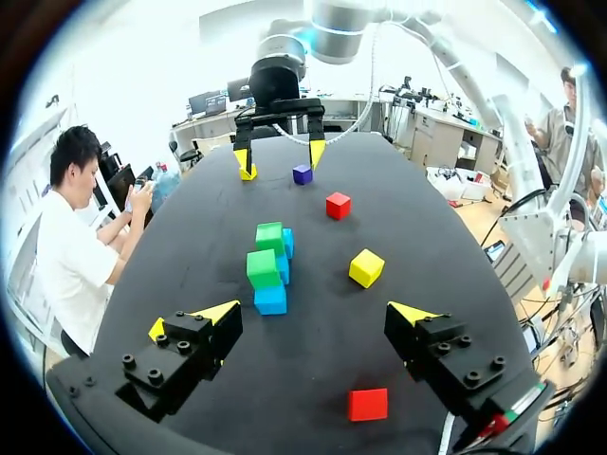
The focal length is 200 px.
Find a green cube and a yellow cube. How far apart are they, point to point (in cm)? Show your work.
Green cube: pixel (262, 267), depth ≈ 19.6 cm
Yellow cube: pixel (365, 265), depth ≈ 22.6 cm
Gap in the image plane ≈ 11.3 cm
Depth gap = 22.6 − 19.6 = 3.0 cm
Straight-line distance = √(gap in the image plane² + depth gap²) = √(11.3² + 3.0²) = 11.7 cm
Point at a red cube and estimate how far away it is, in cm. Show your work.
Pixel: (338, 203)
Edges: (338, 192), (338, 219)
Apparent size = 219 − 192 = 27 px
True size ≈ 4.5 cm
Depth = focal length × true size ÷ apparent size = 200 × 4.5 ÷ 27 = 33.3 cm
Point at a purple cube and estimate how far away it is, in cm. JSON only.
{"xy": [302, 172], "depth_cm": 40.5}
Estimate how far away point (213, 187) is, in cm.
44.9
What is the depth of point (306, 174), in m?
0.413
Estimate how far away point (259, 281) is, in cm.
19.9
